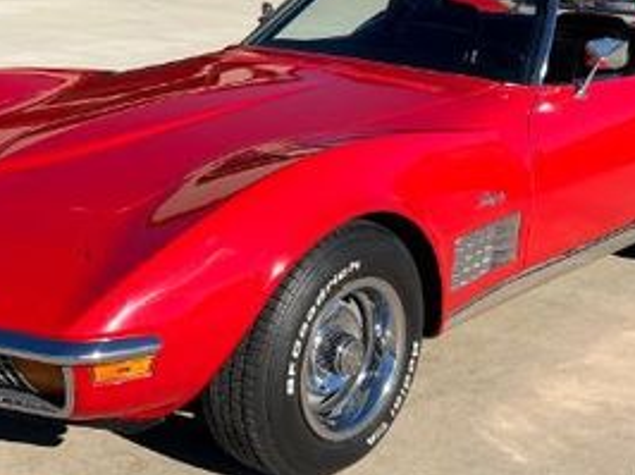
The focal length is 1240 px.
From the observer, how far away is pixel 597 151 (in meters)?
4.21

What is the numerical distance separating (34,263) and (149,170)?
492mm

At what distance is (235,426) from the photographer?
3055mm

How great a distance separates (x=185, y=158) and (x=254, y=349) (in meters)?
0.68

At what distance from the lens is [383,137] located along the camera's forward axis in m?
3.44

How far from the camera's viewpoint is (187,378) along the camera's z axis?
286 centimetres

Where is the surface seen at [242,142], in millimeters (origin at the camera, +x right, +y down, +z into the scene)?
(-212, -270, 3501)

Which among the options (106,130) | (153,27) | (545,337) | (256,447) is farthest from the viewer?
(153,27)

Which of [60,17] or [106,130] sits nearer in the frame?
[106,130]

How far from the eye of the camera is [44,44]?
11385 millimetres

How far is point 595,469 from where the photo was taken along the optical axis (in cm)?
343

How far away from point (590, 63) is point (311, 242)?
1672 millimetres

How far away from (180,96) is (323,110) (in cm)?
52

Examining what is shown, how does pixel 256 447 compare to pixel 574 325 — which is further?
pixel 574 325

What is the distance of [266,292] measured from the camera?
292cm

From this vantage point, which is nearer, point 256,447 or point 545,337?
point 256,447

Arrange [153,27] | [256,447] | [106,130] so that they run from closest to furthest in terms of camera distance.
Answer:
[256,447], [106,130], [153,27]

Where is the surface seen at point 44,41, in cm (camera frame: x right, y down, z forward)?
(-253, -182, 1154)

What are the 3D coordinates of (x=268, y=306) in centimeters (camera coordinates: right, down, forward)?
(-12, 16, 297)

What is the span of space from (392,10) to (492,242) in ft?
3.84

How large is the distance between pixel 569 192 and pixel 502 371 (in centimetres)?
63

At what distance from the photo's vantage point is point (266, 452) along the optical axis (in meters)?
3.11

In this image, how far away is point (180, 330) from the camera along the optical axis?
109 inches
